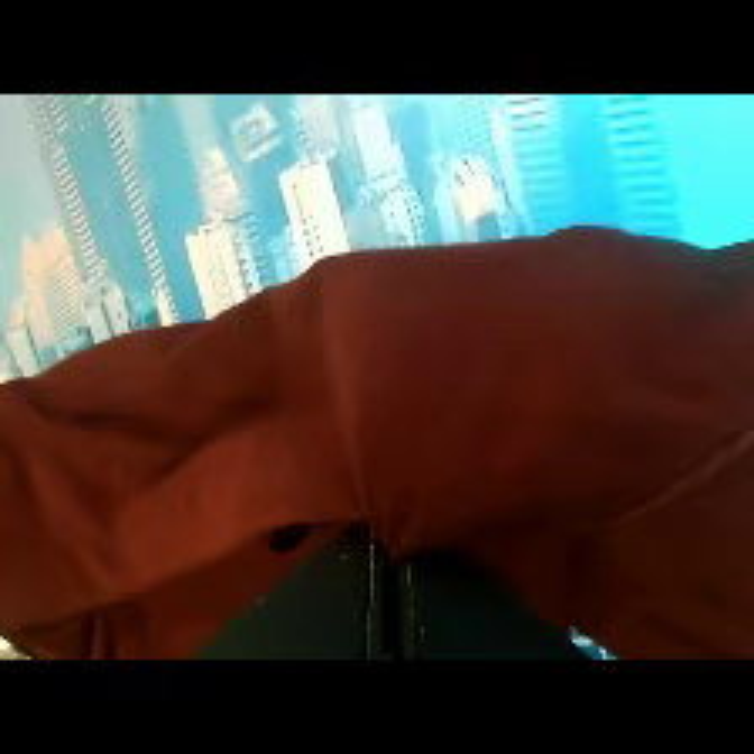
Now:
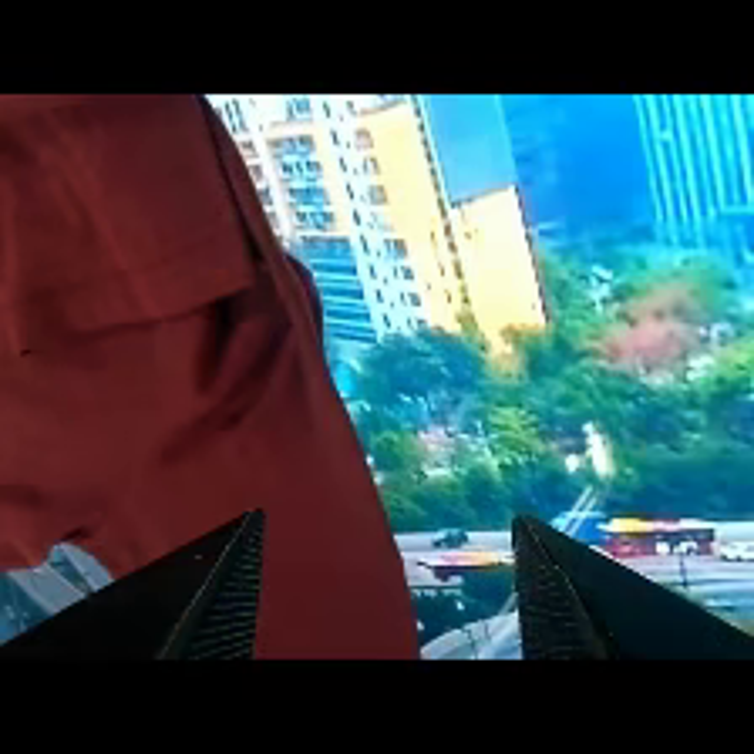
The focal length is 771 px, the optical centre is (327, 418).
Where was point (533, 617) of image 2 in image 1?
on the gripper
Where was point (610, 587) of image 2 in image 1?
on the gripper
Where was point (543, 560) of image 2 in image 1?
on the gripper
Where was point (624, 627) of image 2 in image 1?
on the gripper
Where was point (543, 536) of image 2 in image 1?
on the gripper
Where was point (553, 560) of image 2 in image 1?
on the gripper
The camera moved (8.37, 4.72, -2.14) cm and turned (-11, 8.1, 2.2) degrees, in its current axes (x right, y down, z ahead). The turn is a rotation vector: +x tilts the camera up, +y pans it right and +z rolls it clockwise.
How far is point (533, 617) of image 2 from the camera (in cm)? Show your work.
Match in image 1: it moves with the camera, so can't triangulate
Depth ≈ 14.9 cm
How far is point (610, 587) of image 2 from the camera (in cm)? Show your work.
Match in image 1: it moves with the camera, so can't triangulate
Depth ≈ 12.3 cm
